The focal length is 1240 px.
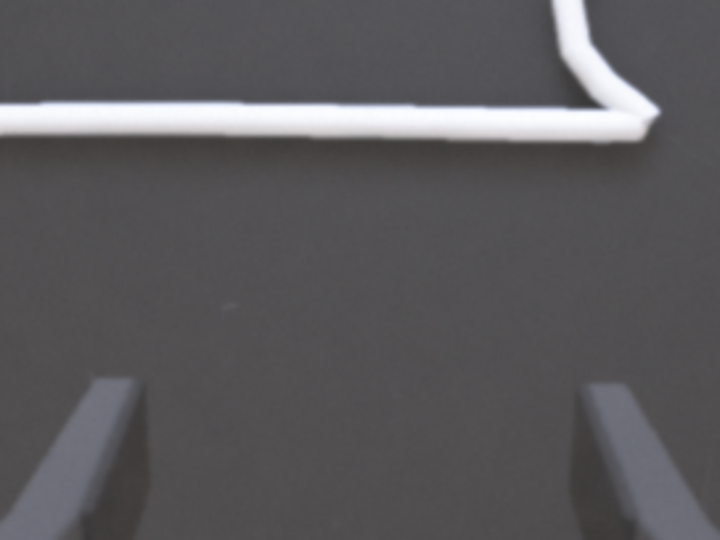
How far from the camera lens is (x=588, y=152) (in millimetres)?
241

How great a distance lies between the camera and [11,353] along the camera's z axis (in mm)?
255

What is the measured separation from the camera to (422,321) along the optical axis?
9.64 inches

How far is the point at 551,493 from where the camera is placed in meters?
0.242

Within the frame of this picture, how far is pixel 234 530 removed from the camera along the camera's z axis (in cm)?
24.9

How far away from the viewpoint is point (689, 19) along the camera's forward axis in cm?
23.9

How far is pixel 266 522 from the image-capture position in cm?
24.8

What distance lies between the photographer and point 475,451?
0.243 m

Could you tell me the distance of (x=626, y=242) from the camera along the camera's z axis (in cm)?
24.0
